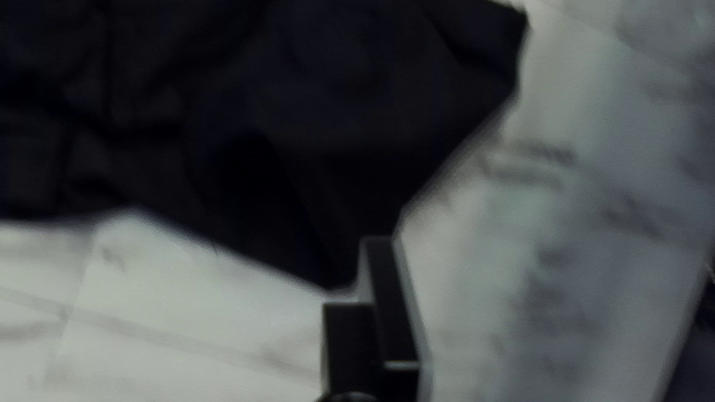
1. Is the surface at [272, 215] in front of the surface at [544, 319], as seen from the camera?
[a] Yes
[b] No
a
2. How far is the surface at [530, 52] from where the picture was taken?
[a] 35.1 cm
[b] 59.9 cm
b
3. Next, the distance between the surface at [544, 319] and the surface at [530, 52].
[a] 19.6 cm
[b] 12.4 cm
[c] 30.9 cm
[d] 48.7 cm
a
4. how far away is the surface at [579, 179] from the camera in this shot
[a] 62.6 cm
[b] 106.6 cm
a
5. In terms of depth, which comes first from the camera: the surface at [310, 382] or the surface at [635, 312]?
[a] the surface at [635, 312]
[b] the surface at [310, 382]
b
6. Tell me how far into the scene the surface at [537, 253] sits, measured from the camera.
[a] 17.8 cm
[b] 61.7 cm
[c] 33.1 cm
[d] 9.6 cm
b
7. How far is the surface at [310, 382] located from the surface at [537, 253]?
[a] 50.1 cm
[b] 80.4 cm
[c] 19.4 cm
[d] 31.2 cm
c
